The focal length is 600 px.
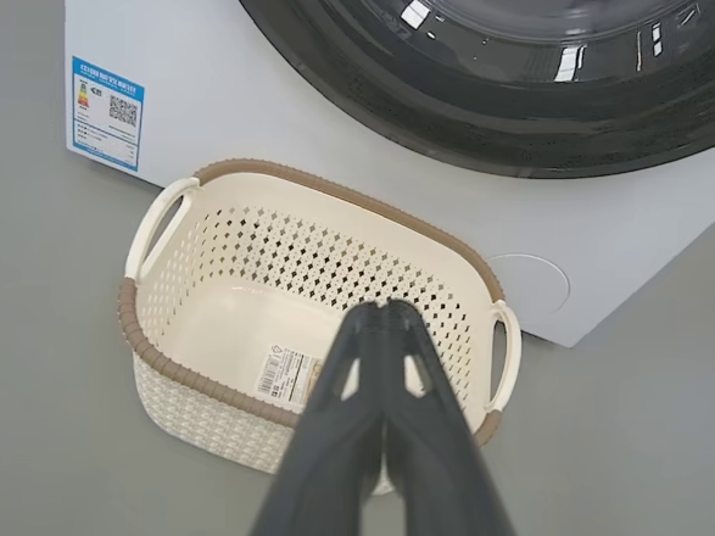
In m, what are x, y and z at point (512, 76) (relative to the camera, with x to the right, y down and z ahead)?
(0.110, -0.137, 0.407)

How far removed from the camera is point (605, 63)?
1.289 feet

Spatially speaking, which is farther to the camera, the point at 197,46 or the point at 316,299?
the point at 316,299

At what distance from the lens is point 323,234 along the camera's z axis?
0.55 meters

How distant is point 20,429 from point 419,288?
0.34 meters

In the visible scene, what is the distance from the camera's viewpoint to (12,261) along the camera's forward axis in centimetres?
52.6

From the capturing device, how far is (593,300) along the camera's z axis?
0.59m

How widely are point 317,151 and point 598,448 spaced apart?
40.8 centimetres

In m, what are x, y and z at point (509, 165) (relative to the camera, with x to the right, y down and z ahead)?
(0.115, -0.077, 0.438)

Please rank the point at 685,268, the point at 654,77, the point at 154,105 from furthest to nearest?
1. the point at 685,268
2. the point at 154,105
3. the point at 654,77

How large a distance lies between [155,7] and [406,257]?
295 millimetres

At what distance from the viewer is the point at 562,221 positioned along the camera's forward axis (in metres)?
0.52

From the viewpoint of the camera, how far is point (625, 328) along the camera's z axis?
2.402 feet

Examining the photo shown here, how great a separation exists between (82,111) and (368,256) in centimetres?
29.6

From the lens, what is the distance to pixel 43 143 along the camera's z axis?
610 mm

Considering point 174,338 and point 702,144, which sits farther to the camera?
point 174,338

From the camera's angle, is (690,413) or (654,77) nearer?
(654,77)

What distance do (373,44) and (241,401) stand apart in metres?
0.25

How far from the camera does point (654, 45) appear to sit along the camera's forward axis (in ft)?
1.24

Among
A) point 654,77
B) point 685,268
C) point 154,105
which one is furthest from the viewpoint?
point 685,268

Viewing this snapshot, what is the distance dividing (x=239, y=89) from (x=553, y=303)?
373 millimetres

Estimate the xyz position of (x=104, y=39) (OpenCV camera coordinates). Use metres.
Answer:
(-0.210, -0.189, 0.485)

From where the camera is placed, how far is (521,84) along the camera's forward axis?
40.6 cm
